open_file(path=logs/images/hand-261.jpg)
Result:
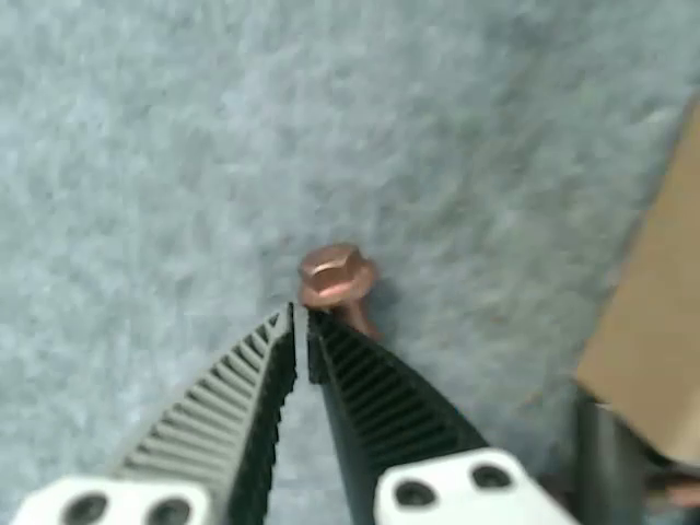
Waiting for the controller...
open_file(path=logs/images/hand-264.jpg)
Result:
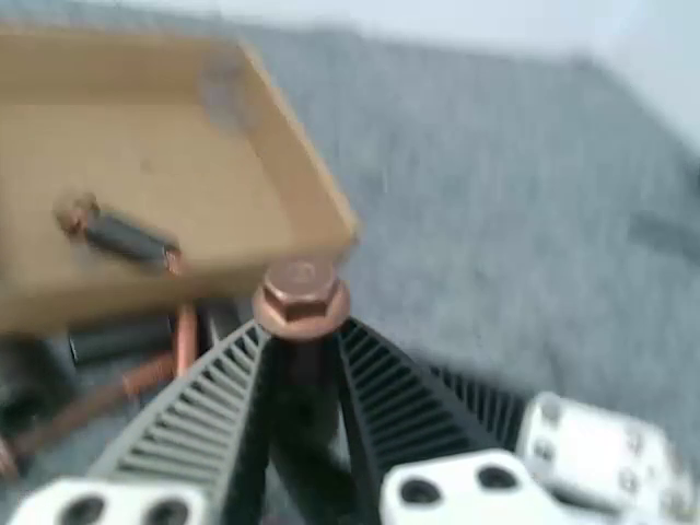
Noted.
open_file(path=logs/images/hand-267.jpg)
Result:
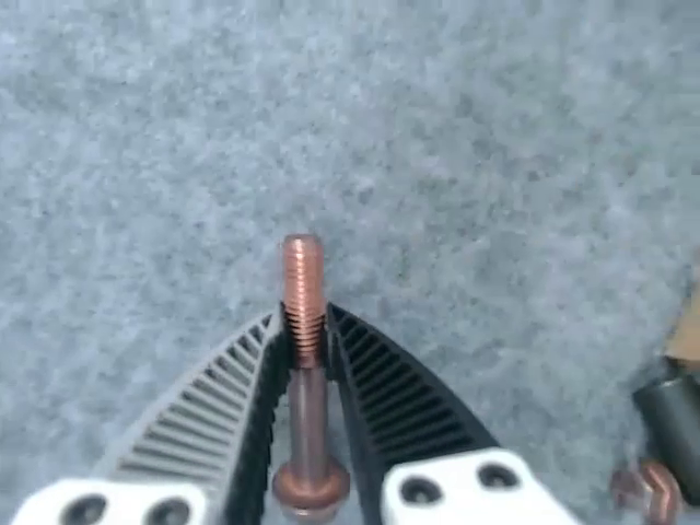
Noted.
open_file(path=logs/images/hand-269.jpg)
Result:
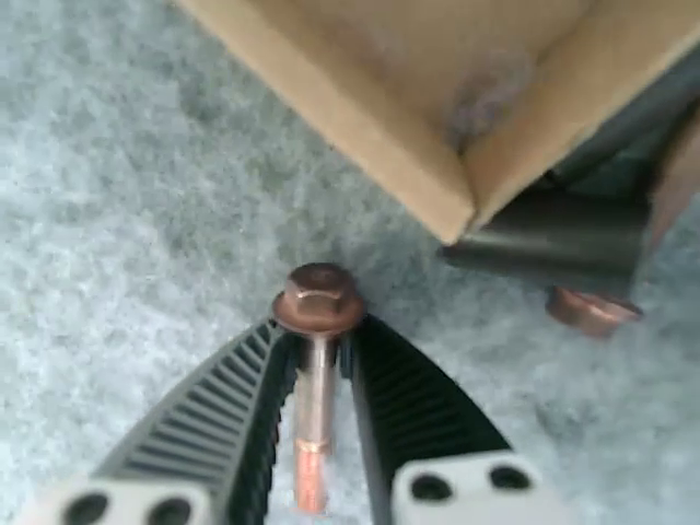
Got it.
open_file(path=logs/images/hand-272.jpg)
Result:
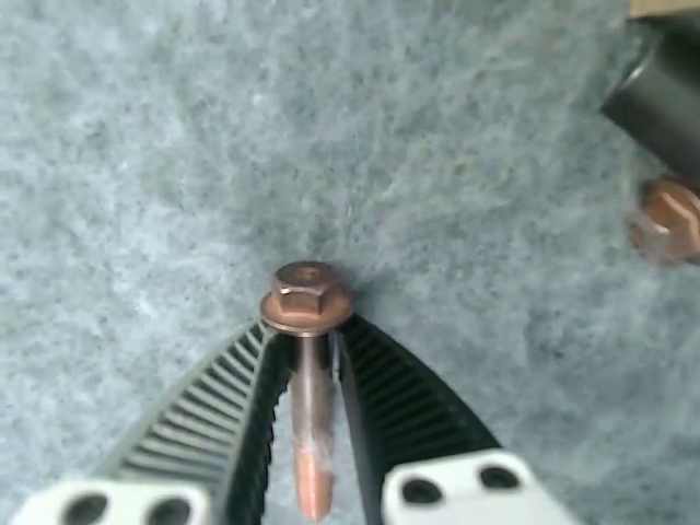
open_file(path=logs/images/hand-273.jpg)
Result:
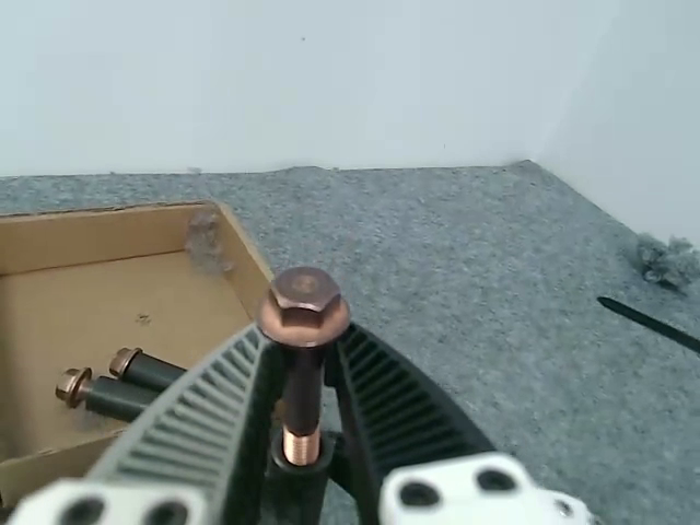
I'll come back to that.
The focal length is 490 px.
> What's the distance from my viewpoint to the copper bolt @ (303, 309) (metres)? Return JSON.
{"answer_m": 0.098}
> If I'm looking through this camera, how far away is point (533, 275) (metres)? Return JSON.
{"answer_m": 0.455}
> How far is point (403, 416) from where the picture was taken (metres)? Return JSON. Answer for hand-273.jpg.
{"answer_m": 0.086}
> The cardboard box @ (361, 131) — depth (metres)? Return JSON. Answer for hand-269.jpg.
{"answer_m": 0.075}
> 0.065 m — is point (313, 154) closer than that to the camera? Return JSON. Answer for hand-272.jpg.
{"answer": false}
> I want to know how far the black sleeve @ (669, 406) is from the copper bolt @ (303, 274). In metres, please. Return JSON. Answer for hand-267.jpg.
{"answer_m": 0.116}
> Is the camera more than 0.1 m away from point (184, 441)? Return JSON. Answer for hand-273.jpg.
{"answer": false}
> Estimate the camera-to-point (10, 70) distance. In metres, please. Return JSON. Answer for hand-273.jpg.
{"answer_m": 0.333}
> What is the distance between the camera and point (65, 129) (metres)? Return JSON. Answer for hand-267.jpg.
{"answer_m": 0.140}
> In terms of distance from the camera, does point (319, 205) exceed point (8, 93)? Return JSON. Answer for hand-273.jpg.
{"answer": true}
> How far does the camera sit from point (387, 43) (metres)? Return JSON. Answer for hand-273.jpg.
{"answer_m": 0.467}
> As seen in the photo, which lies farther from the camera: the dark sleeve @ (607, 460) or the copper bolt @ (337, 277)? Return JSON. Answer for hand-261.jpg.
{"answer": "dark sleeve"}
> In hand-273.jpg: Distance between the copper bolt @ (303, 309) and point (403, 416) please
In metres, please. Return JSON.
{"answer_m": 0.028}
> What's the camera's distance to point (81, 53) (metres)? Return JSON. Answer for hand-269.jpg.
{"answer_m": 0.107}
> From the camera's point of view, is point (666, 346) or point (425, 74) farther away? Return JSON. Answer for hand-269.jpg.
{"answer": "point (666, 346)"}
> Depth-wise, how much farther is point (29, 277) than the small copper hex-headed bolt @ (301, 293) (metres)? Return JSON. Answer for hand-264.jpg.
{"answer_m": 0.100}
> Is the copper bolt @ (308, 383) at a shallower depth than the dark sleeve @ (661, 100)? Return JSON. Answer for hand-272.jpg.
{"answer": false}
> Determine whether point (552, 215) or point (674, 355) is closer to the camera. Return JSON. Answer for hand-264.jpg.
{"answer": "point (674, 355)"}
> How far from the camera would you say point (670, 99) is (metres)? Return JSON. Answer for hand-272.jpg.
{"answer_m": 0.093}
